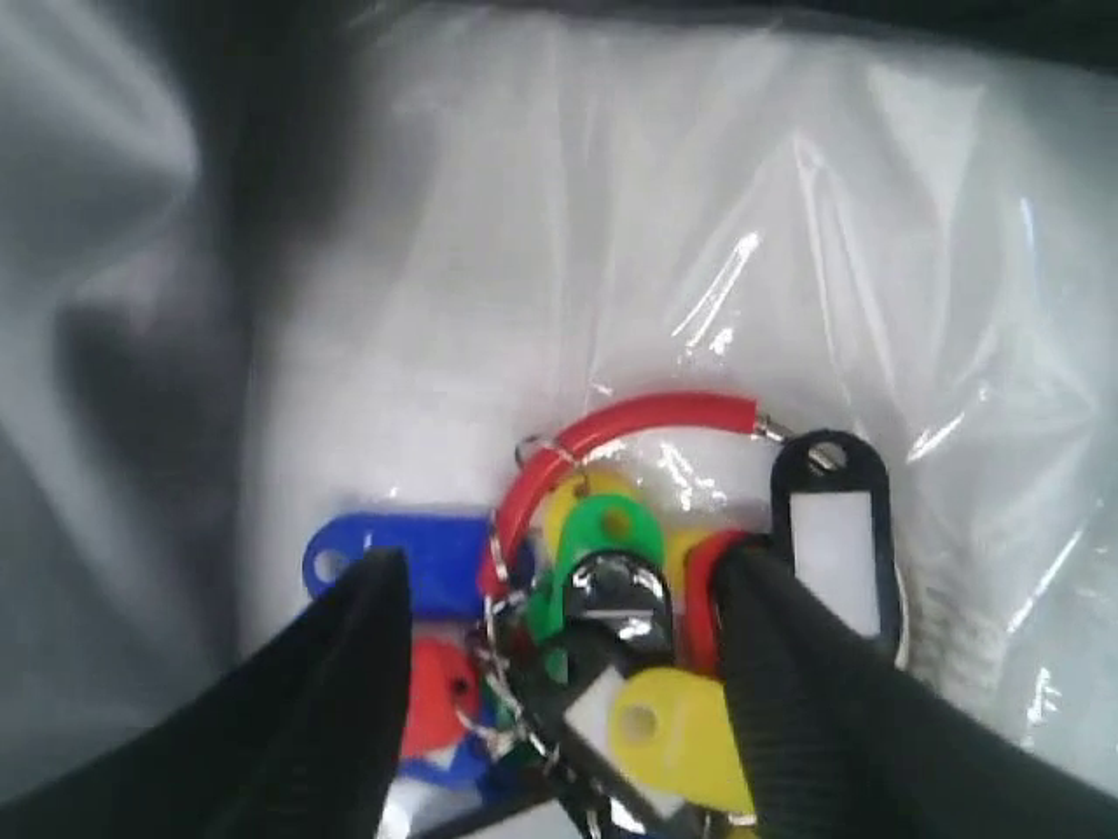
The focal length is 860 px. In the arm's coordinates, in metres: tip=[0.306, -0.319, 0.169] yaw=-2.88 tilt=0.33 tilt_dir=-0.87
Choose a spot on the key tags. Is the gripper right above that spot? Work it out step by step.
Key tags: pixel (612, 561)
Going straight down, the gripper lands at: (599, 530)
Error right in the image ≈ 0.003 m
Error up in the image ≈ -0.006 m
Image right, in the arm's axes = (cos(yaw), sin(yaw)) = (cos(-2.88), sin(-2.88)) = (-0.966, -0.259)
Image up, in the arm's axes = (-sin(yaw), cos(yaw)) = (0.259, -0.966)
Move = error right × image right + error up × image up = 0.003 × (-0.966, -0.259) + (-0.006) × (0.259, -0.966) = (-0.004, 0.005) m
New position = tip + move = (0.306, -0.319) + (-0.004, 0.005) = (0.302, -0.314) m
Length of the move = √((-0.004)² + 0.005²) = 0.006 m
Lined up (within 0.02 m)? 0.006 < 0.02, so yes
